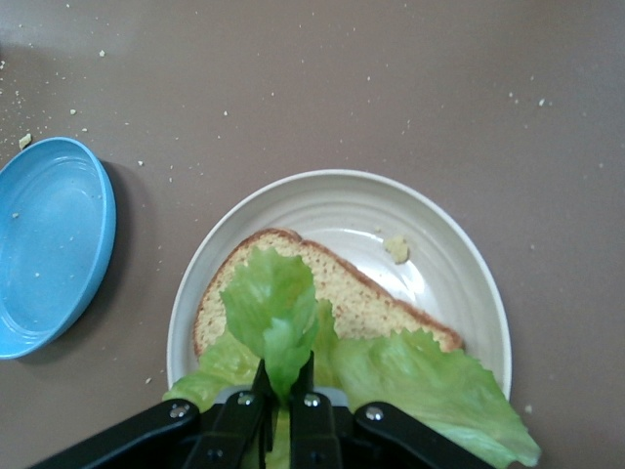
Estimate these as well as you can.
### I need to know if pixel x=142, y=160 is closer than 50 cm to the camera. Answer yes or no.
yes

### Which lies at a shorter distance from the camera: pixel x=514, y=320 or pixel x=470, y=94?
Between pixel x=514, y=320 and pixel x=470, y=94, the one more in the foreground is pixel x=514, y=320.

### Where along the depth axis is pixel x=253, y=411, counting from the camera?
The range from the camera to pixel x=253, y=411 is 11.2 cm.

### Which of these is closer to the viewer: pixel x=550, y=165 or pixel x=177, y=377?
Between pixel x=550, y=165 and pixel x=177, y=377, the one closer to the camera is pixel x=550, y=165.

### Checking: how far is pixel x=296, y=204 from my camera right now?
The depth of pixel x=296, y=204 is 24.3 cm.

